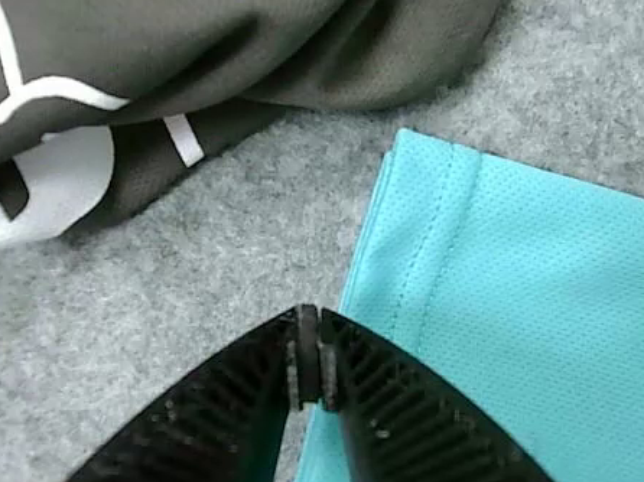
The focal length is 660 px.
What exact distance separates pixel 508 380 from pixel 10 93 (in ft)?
0.363

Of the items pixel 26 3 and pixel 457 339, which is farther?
pixel 457 339

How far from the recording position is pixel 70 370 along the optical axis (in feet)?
0.500

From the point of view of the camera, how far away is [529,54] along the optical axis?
0.497 ft

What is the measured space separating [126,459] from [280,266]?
6.9 cm

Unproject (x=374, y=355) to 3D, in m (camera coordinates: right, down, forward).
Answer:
(0.009, 0.019, 0.112)

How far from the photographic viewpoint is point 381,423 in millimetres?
96

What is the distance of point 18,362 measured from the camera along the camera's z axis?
6.01 inches

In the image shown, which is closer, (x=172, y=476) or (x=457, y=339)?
(x=172, y=476)

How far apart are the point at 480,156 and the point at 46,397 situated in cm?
11.0

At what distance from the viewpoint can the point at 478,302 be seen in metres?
0.140

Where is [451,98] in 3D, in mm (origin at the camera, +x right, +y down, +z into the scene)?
(30, -33, 152)

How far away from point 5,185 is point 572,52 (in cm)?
12.7

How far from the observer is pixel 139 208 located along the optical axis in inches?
5.96

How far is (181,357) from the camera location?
5.97 inches

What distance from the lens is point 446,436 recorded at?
9.2 centimetres
